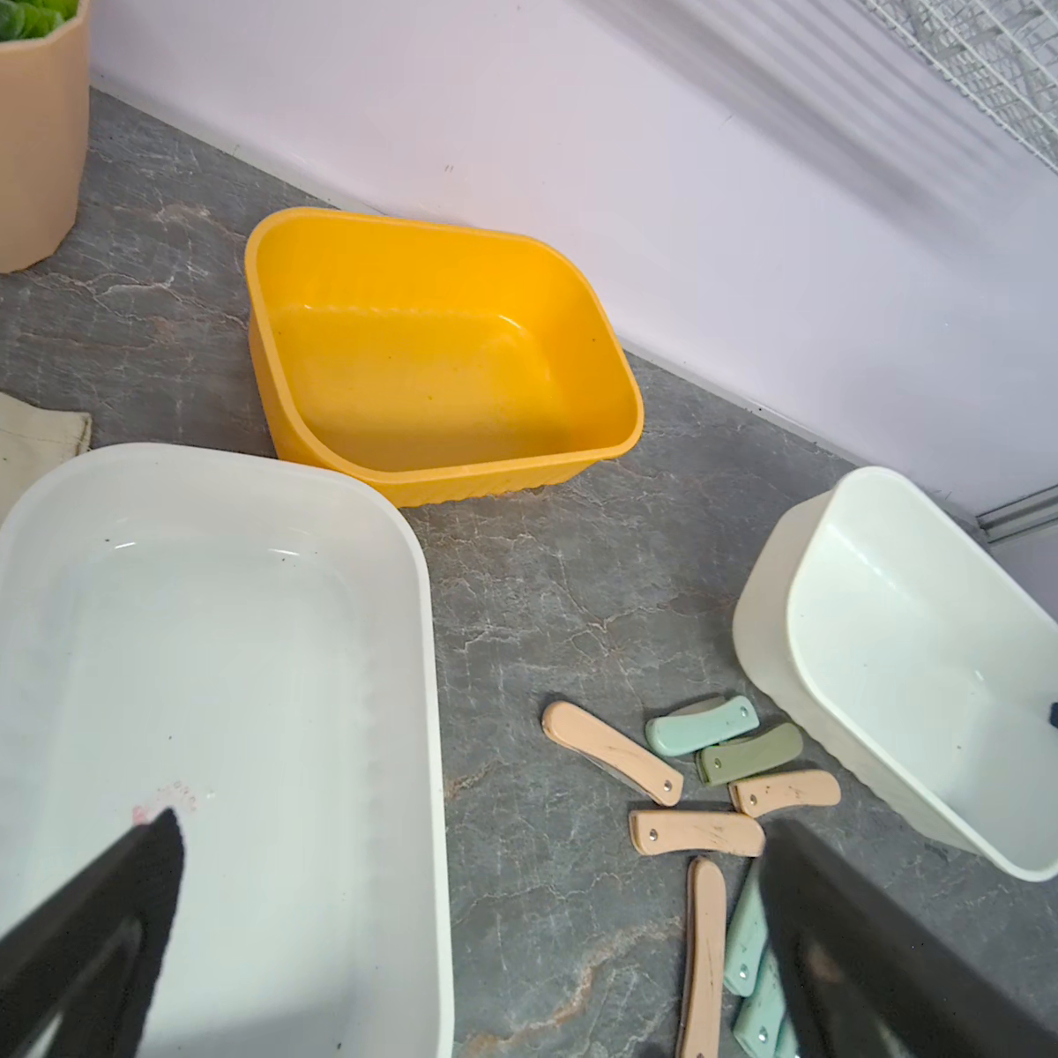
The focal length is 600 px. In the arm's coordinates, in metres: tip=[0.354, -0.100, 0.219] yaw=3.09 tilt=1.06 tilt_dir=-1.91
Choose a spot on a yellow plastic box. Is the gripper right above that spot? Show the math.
Yellow plastic box: pixel (435, 350)
Going straight down, the gripper lands at: (235, 873)
Gap right in the image: about 0.083 m
Gap up in the image: about 0.306 m
Image right, in the arm's axes = (cos(yaw), sin(yaw)) = (cos(3.09), sin(3.09)) = (-0.999, 0.052)
Image up, in the arm's axes = (-sin(yaw), cos(yaw)) = (-0.052, -0.999)
Move = gap right * image right + gap up * image up = 0.083 * (-0.999, 0.052) + 0.306 * (-0.052, -0.999) = (-0.099, -0.301) m
New position = tip + move = (0.354, -0.100) + (-0.099, -0.301) = (0.255, -0.401) m
Length of the move = sqrt((-0.099)^2 + (-0.301)^2) = 0.317 m
Lined up (within 0.02 m)? 0.317 >= 0.02, so no
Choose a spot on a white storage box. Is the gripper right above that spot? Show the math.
White storage box: pixel (200, 659)
Going straight down, the gripper lands at: (235, 873)
Gap right in the image: about -0.030 m
Gap up in the image: about 0.083 m
Image right, in the arm's axes = (cos(yaw), sin(yaw)) = (cos(3.09), sin(3.09)) = (-0.999, 0.052)
Image up, in the arm's axes = (-sin(yaw), cos(yaw)) = (-0.052, -0.999)
Move = gap right * image right + gap up * image up = -0.030 * (-0.999, 0.052) + 0.083 * (-0.052, -0.999) = (0.026, -0.084) m
New position = tip + move = (0.354, -0.100) + (0.026, -0.084) = (0.380, -0.184) m
Length of the move = sqrt(0.026^2 + (-0.084)^2) = 0.088 m
Lined up (within 0.02 m)? 0.088 >= 0.02, so no
